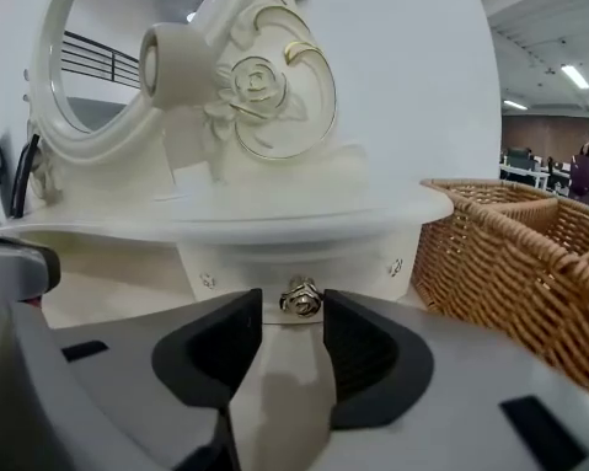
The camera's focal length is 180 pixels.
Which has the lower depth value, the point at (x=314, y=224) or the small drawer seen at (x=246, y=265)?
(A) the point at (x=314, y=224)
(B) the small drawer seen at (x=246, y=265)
A

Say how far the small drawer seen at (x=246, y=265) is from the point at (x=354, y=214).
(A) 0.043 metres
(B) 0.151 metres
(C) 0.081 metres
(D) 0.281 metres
C

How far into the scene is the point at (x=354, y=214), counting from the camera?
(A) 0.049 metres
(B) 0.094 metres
B

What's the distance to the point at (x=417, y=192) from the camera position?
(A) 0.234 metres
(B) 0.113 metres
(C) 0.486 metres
B

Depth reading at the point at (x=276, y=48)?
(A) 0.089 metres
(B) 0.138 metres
B

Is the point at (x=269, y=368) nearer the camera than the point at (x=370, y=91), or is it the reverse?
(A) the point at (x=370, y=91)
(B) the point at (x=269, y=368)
B

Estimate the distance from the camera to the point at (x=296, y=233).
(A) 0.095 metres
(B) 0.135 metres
A

